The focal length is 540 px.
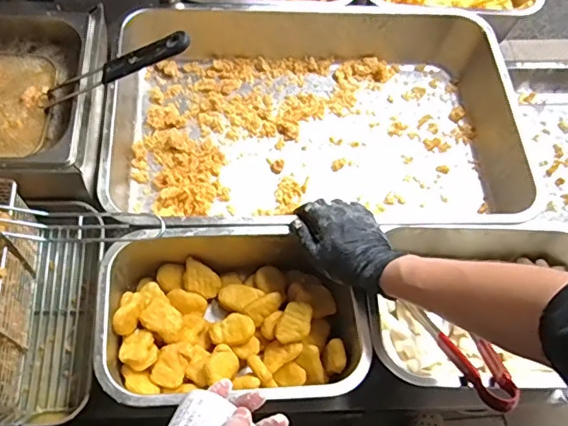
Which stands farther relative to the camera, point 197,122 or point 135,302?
point 197,122

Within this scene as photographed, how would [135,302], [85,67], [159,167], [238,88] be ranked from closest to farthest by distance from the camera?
[135,302]
[85,67]
[159,167]
[238,88]

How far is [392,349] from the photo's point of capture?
704 millimetres

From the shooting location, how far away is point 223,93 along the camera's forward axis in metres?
0.90

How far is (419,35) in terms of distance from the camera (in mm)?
923

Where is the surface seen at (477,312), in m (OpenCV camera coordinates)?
(0.170, 0.089, 0.487)

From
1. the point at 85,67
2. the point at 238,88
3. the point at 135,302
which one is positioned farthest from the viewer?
the point at 238,88

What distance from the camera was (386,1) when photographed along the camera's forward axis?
0.95m

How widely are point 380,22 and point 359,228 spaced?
16.96 inches

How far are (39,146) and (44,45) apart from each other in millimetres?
190

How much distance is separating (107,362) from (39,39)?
0.48 m

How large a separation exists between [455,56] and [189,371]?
0.69 meters

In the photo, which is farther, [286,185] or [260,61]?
[260,61]

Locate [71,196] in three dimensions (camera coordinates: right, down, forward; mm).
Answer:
(-274, -21, 673)

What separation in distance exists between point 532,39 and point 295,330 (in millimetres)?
2065

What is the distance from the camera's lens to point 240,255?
71.0 centimetres

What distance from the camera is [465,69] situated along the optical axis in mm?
952

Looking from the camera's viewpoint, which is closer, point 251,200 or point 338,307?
point 338,307

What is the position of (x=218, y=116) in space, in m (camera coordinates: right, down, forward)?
(-0.108, -0.155, 0.875)

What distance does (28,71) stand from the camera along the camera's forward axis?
72.5 centimetres

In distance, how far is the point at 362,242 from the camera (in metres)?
0.63

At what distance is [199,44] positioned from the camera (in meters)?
0.93

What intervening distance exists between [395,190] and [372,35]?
0.28m
